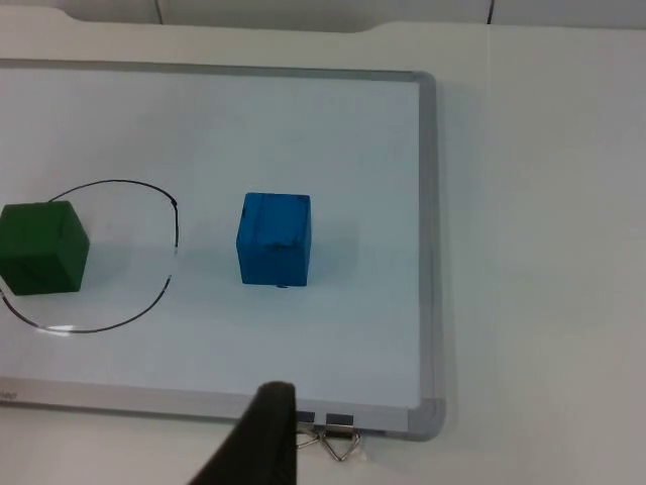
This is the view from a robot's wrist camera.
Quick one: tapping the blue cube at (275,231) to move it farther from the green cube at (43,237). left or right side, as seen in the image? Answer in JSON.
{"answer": "left"}
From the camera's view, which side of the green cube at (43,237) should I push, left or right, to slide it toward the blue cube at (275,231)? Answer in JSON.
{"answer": "left"}
